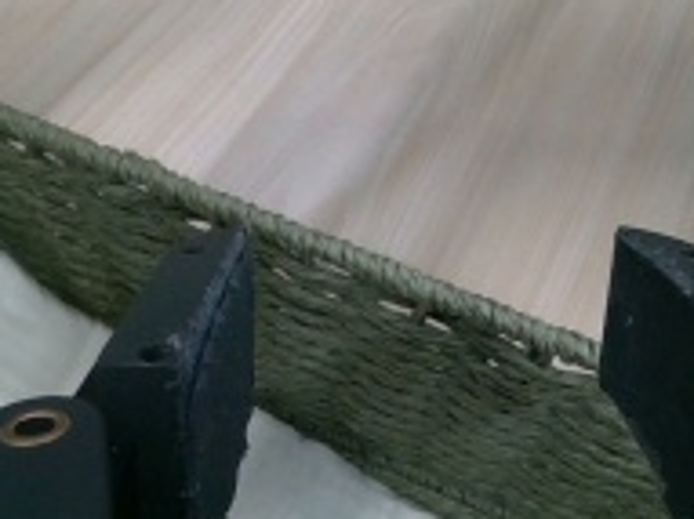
camera depth of pixel <303, 150> ... 0.339 m.
pixel <198, 41> camera depth ... 0.369 m.
3D dist pixel <347, 288> to pixel <198, 41> ... 0.228 m.
which farther pixel <336, 125> vs pixel <637, 284> ... Pixel <336, 125>.
pixel <347, 288> z-depth ... 0.181 m.
pixel <34, 480> camera distance ... 0.062 m.
pixel <670, 208>–pixel <34, 480> distance ... 0.315 m.
